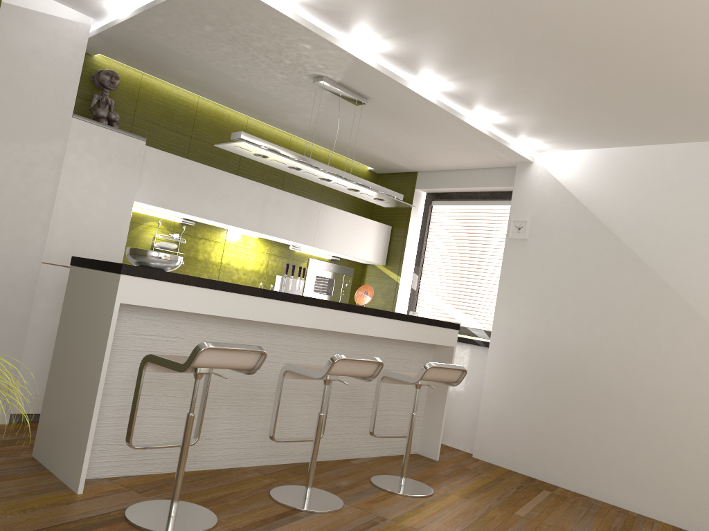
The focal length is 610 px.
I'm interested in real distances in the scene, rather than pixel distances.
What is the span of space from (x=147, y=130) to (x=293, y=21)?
2.01 meters

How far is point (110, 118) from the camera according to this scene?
450 cm

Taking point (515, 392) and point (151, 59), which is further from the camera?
point (515, 392)

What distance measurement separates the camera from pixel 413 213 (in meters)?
6.55

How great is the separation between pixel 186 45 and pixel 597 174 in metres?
3.34

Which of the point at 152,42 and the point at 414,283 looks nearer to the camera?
the point at 152,42

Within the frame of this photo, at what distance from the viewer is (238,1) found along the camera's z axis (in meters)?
3.38

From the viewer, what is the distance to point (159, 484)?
3304 millimetres

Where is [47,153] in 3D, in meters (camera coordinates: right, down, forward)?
(-2.01, -0.73, 4.02)

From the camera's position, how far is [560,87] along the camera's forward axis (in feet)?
13.1

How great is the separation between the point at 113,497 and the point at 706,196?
432 centimetres

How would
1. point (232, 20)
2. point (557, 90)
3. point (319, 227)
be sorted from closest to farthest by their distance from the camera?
point (232, 20) < point (557, 90) < point (319, 227)

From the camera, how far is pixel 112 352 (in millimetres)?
3247

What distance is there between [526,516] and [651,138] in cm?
291

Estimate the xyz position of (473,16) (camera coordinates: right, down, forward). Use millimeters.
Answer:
(636, -1336, 3286)

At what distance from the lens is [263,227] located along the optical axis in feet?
17.9

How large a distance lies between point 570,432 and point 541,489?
20.1 inches

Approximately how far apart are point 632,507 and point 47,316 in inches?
170

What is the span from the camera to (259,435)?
397 centimetres

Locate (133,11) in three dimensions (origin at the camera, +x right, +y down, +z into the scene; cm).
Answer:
(-137, -158, 382)

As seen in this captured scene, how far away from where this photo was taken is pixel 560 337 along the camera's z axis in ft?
16.5

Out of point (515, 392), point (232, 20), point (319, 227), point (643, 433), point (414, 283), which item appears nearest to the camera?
point (232, 20)

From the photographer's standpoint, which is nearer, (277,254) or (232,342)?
(232,342)
